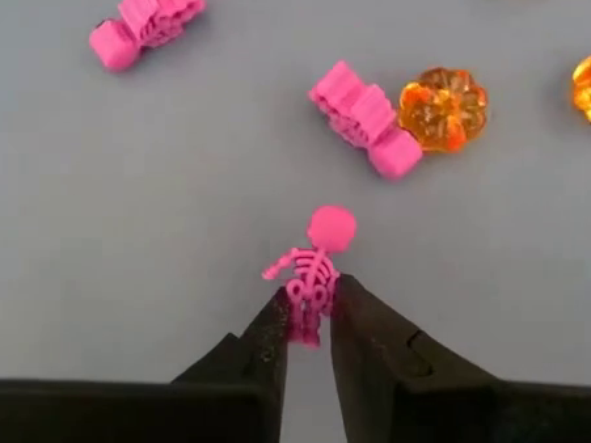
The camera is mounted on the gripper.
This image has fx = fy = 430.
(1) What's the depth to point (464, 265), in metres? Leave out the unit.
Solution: 0.126
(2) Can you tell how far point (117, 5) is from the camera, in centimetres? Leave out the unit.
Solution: 12.7
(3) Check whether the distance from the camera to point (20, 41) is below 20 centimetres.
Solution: Yes.
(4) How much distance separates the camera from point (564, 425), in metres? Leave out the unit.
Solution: 0.037
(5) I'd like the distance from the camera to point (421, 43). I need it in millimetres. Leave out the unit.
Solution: 130
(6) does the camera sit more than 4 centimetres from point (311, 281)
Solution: Yes.
